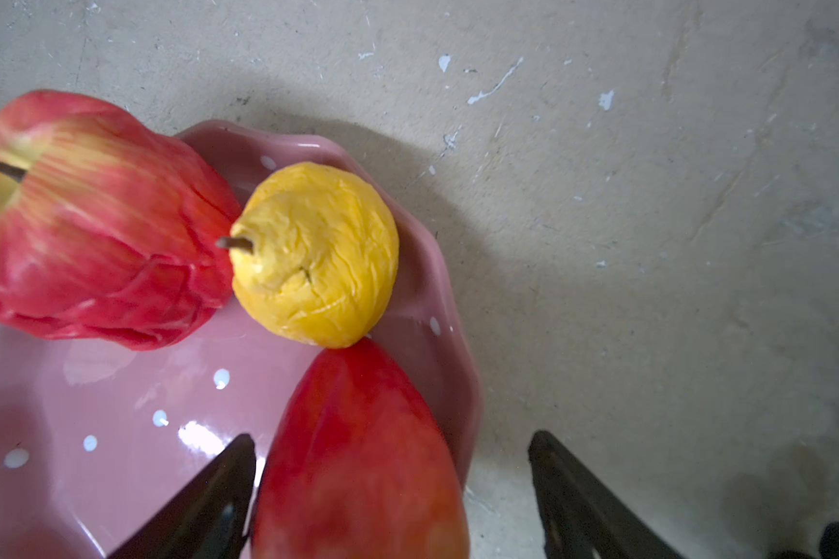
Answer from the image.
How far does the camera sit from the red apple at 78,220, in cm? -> 7.3 cm.
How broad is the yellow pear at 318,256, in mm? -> 48 mm.
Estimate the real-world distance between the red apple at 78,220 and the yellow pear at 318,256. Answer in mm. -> 54 mm.
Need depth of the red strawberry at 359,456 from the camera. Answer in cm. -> 8.0 cm.
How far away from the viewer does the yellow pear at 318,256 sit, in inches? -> 3.2 in.
